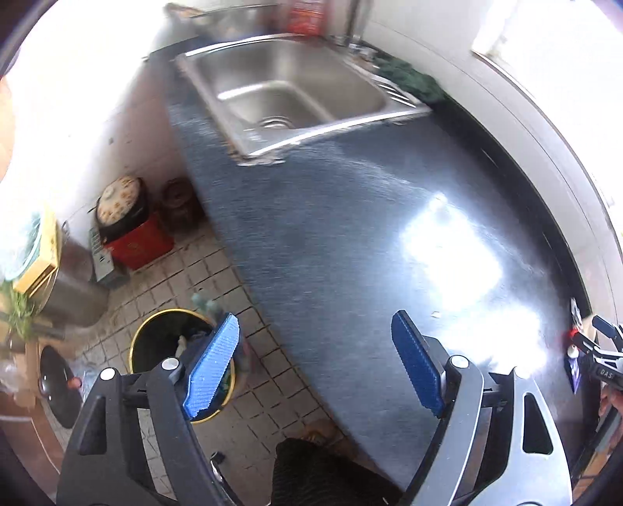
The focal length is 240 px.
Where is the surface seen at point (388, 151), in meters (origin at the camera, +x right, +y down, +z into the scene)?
(0.109, -0.141, 0.299)

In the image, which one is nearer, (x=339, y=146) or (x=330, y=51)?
(x=339, y=146)

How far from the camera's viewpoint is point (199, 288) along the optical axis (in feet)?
3.013

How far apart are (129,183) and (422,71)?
1.002 meters

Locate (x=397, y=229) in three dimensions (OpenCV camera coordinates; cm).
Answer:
(9.5, -2.5, 25.0)

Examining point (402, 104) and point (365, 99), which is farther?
point (365, 99)

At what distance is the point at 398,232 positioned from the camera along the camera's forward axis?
0.249m

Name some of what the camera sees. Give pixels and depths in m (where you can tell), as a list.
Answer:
- red box [139, 241]: 0.769 m
- dark countertop [350, 218]: 0.246 m
- dark green cloth [413, 78]: 0.356 m
- steel sink [288, 93]: 0.571 m
- black pan [58, 385]
- metal container [74, 288]

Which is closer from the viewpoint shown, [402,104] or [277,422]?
[402,104]

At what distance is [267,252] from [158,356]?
483mm

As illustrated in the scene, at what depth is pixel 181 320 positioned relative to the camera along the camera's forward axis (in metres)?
0.465

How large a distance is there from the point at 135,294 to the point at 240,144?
3.216ft

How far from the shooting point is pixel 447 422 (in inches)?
1.75

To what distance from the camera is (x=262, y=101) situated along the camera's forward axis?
21.56 inches

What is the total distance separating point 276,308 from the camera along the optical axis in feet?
0.662

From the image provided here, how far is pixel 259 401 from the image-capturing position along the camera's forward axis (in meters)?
0.774

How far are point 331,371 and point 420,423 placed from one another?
0.372 ft

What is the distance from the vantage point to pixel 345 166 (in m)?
0.275
